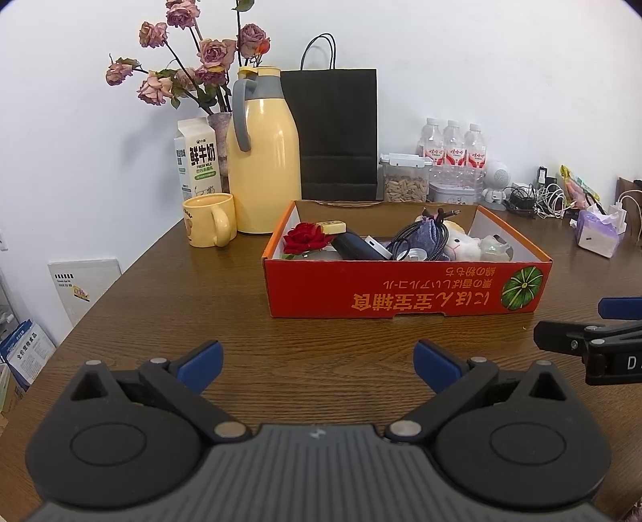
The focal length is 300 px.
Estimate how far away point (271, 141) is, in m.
0.481
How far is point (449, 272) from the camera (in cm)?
28.1
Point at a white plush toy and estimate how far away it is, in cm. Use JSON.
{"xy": [462, 243], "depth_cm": 34.3}
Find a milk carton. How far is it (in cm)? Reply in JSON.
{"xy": [197, 161], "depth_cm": 55.7}
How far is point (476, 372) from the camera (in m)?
0.083
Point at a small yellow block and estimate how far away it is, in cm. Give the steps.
Position in the image: (331, 227)
Endpoints: (320, 228), (346, 226)
Span in pixels = sqrt((346 - 320)**2 + (228 - 226)**2) = 26 px
True span ~ 3.2 cm
Distance = focal length * true span / span in pixels = 300 * 3.2 / 26 = 36.9 cm
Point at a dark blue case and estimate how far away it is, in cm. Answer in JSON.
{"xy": [355, 246], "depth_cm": 33.2}
